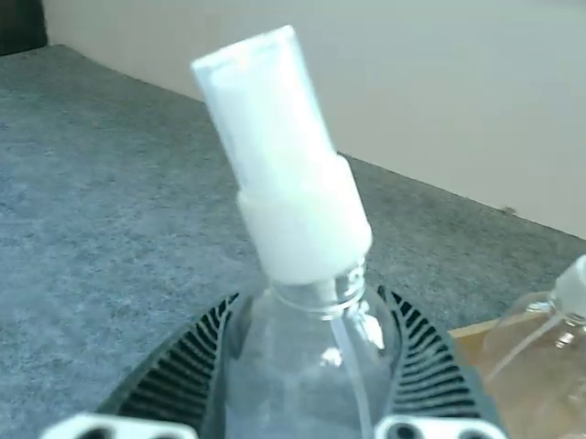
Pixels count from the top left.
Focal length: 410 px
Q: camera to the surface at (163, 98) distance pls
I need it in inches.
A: 22.4in
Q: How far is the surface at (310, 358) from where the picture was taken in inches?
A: 3.6in
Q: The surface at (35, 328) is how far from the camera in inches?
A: 10.1in
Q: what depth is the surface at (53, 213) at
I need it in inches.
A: 13.6in
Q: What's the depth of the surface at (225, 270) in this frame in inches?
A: 12.6in
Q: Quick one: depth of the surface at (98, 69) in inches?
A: 24.5in
